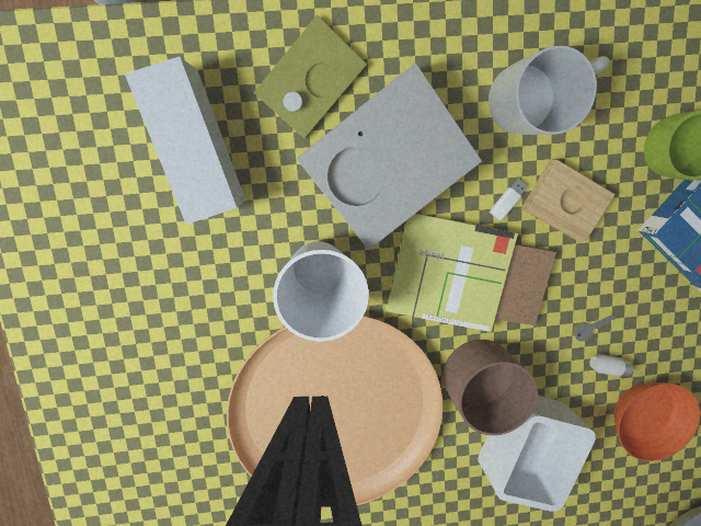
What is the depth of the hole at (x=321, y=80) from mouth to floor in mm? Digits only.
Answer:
4
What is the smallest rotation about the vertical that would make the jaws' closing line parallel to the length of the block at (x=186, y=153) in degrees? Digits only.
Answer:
74
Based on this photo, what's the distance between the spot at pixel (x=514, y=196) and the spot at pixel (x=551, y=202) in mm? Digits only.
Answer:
37
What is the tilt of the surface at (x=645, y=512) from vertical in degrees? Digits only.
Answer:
90
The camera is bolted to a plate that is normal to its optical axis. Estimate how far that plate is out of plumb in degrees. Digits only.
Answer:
75
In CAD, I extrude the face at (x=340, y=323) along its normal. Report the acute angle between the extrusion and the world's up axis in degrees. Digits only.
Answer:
83
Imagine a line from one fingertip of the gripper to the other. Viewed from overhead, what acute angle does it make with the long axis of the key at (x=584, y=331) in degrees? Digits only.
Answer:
24
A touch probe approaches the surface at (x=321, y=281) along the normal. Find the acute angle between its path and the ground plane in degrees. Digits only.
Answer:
90
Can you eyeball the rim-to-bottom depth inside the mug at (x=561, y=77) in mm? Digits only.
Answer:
64
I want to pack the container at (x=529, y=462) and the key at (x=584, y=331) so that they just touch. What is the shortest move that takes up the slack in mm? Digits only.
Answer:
75
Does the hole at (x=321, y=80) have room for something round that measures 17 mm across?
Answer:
Yes.
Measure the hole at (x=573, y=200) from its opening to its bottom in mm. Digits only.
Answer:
8
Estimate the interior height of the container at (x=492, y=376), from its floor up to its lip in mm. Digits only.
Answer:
53
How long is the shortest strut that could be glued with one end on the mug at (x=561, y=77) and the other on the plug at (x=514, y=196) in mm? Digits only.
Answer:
43
